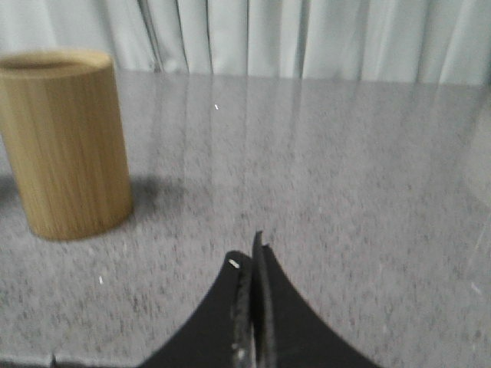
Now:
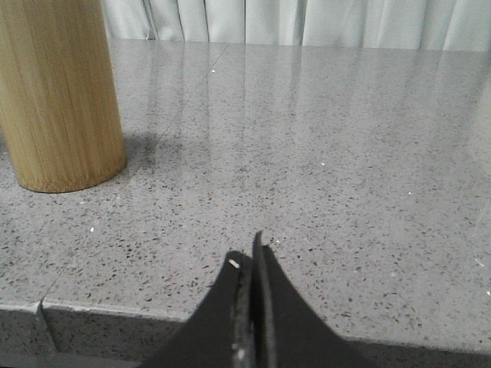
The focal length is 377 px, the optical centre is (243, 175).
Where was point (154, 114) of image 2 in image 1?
[159, 155]
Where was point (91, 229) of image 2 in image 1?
[100, 281]
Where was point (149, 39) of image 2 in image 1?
[155, 71]
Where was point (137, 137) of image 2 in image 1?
[143, 180]
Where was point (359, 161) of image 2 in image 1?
[355, 207]
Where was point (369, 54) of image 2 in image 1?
[367, 88]
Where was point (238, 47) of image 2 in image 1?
[240, 81]
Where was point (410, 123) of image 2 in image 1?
[404, 165]
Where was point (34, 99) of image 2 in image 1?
[50, 158]
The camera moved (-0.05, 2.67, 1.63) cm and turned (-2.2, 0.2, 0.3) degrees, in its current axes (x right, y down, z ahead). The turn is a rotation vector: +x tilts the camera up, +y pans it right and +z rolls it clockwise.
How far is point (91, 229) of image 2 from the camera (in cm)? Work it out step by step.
In image 1: (100, 281)
Lens distortion: small
With the camera's turn undone = (100, 281) rotated by (2.2, -0.2, -0.3) degrees = (100, 266)
Disparity in y = 266 - 229 = 37 px
Pixels from centre = 266 - 175 = 91 px
Depth = (focal length * move down - pixels from centre * move ahead) / disparity = (377 * 2.67 - 91 * 1.63) / 37 = (1006.59 - 148.33) / 37 = 858.26 / 37 = 23.2 cm
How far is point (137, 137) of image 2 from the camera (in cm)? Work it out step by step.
In image 1: (143, 180)
Lens distortion: small
With the camera's turn undone = (143, 180) rotated by (2.2, -0.2, -0.3) degrees = (142, 166)
Disparity in y = 166 - 137 = 29 px
Pixels from centre = 166 - 175 = -9 px
Depth = (focal length * move down - pixels from centre * move ahead) / disparity = (377 * 2.67 - (-9) * 1.63) / 29 = (1006.59 - (-14.67)) / 29 = 1021.26 / 29 = 35.2 cm
